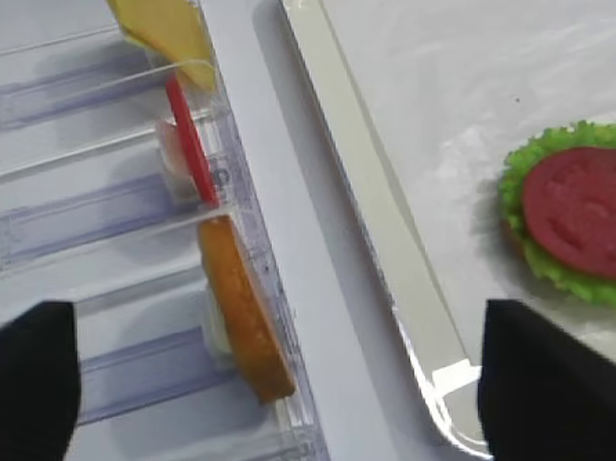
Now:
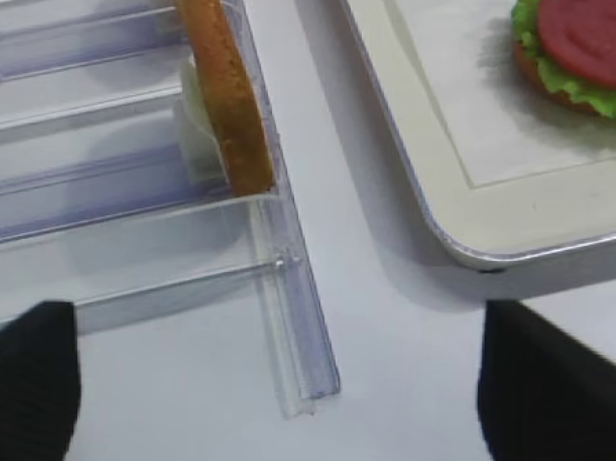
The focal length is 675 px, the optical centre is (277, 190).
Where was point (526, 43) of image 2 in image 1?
[513, 226]
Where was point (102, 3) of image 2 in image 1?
[120, 167]
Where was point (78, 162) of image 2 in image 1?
[113, 345]
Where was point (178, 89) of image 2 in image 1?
[198, 261]
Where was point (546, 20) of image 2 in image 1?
[530, 205]
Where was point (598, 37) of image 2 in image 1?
[578, 223]
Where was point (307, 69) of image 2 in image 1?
[314, 237]
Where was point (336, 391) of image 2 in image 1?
out of view
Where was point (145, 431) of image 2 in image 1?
out of view
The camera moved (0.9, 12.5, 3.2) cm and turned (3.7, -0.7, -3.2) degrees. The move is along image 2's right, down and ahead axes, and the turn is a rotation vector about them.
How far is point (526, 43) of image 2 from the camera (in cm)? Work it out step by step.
In image 1: (513, 226)
Lens distortion: small
With the camera's turn undone = (513, 226) rotated by (-3.7, 0.7, 3.2) degrees = (520, 284)
Shift in y = 284 − 43 = 241 px
Pixels from centre = 284 − 190 = 94 px
Depth = (focal length × move down − pixels from centre × move ahead) ÷ shift = (675 × 12.5 − 94 × 3.2) ÷ 241 = (8437.5 − 300.8) ÷ 241 = 8136.7 ÷ 241 = 33.8 cm
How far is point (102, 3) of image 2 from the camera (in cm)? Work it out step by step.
In image 1: (120, 167)
Lens distortion: small
With the camera's turn undone = (120, 167) rotated by (-3.7, 0.7, 3.2) degrees = (129, 202)
Shift in y = 202 − 3 = 199 px
Pixels from centre = 202 − 190 = 12 px
Depth = (focal length × move down − pixels from centre × move ahead) ÷ shift = (675 × 12.5 − 12 × 3.2) ÷ 199 = (8437.5 − 38.4) ÷ 199 = 8399.1 ÷ 199 = 42.2 cm
